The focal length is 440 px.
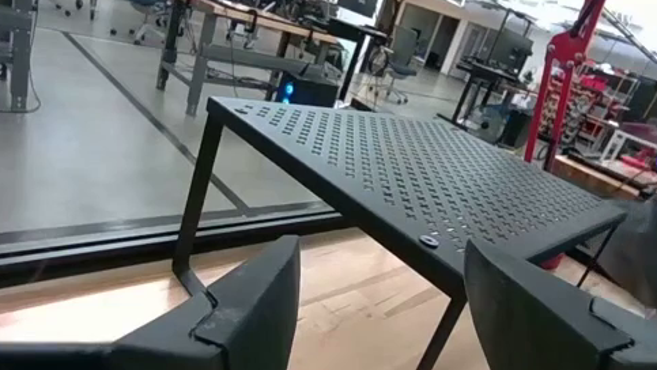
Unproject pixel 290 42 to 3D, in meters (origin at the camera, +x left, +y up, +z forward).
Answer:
(0.311, 1.174, 3.653)

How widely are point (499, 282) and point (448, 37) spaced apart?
433.3 cm

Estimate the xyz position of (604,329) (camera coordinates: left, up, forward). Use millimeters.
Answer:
(-40, -21, 61)

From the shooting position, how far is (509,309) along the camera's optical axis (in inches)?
3.19

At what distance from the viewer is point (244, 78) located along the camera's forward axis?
3.745 meters

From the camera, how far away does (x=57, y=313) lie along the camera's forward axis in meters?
0.296

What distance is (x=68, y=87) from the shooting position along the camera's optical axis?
312.4 cm

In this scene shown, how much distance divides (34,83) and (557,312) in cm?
364.1

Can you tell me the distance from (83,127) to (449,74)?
10.002 feet

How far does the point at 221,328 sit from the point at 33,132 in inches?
110.67

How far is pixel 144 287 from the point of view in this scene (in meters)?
0.347

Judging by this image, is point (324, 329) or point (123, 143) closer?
point (324, 329)

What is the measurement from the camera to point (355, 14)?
322.1cm

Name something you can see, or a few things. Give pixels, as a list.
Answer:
- black perforated stand (420,176)

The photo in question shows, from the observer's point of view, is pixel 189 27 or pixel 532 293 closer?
pixel 532 293

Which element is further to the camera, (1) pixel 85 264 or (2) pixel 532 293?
(1) pixel 85 264

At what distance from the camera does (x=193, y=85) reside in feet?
11.008

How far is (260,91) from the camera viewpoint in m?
3.760
